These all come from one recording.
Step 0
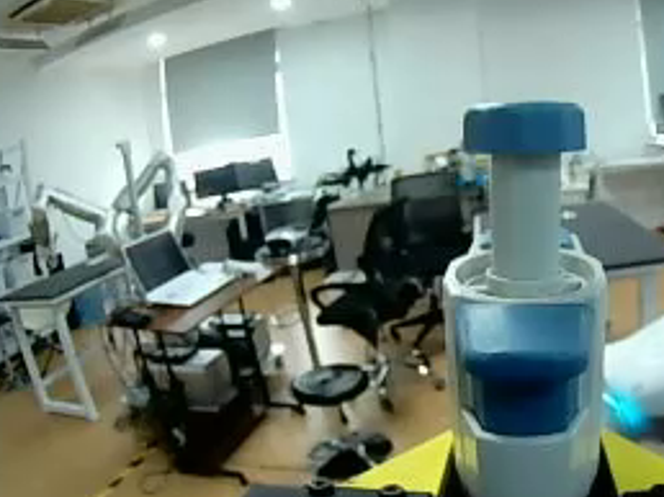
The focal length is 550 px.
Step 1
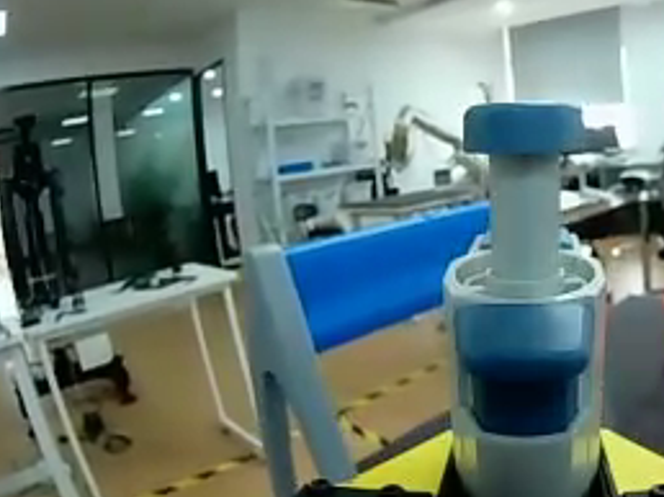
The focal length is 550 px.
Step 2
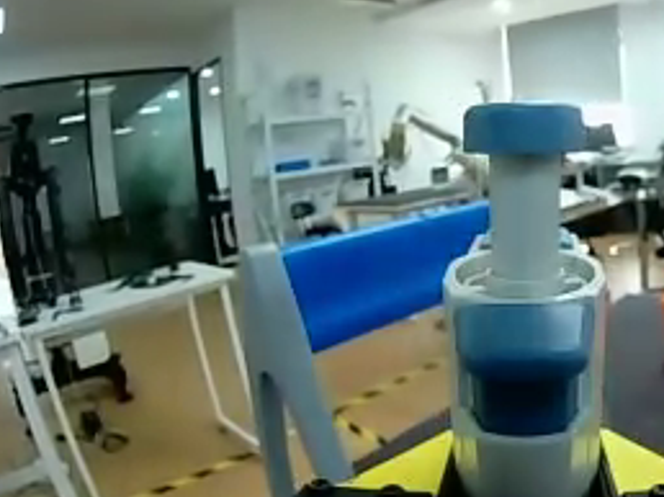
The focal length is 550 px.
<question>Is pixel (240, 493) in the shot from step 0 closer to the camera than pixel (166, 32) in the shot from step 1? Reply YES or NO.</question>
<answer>YES</answer>
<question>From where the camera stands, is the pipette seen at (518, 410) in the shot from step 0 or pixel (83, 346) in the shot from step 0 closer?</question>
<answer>The pipette seen at (518, 410) in the shot from step 0</answer>
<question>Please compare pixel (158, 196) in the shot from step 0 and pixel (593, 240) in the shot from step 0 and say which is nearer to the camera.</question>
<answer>Pixel (593, 240) in the shot from step 0</answer>
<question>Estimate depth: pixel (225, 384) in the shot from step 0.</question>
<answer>9.2 feet</answer>
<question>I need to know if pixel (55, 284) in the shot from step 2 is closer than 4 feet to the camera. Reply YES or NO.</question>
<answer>NO</answer>
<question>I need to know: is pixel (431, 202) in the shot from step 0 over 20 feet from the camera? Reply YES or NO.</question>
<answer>NO</answer>
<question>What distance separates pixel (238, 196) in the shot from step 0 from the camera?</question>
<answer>19.5 feet</answer>
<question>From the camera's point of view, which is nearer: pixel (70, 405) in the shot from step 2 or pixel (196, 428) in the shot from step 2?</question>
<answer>Pixel (196, 428) in the shot from step 2</answer>
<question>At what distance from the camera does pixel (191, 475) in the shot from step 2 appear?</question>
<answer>6.5 feet</answer>
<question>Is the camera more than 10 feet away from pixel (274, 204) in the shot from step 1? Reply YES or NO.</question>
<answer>YES</answer>
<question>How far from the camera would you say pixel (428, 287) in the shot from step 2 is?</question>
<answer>1.3 feet</answer>
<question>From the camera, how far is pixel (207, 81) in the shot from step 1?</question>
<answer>19.5 feet</answer>
